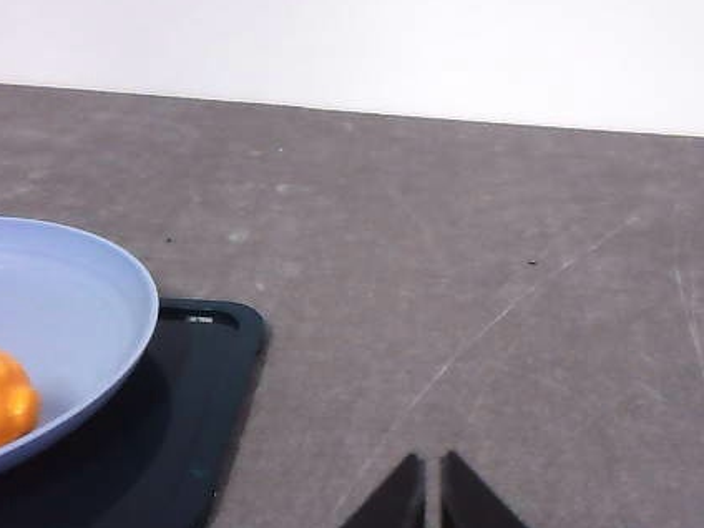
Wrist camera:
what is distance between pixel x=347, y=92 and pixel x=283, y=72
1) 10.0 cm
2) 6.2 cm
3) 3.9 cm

2

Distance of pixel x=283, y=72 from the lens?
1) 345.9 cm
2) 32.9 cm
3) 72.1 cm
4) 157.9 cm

3

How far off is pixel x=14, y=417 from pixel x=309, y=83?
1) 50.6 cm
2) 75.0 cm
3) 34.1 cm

1

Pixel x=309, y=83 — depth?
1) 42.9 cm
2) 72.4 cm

2

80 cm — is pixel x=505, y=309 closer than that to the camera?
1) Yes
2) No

1

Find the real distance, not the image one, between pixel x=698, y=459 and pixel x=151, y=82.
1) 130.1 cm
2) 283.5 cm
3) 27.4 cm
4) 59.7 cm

4

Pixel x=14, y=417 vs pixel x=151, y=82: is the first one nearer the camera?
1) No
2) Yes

2

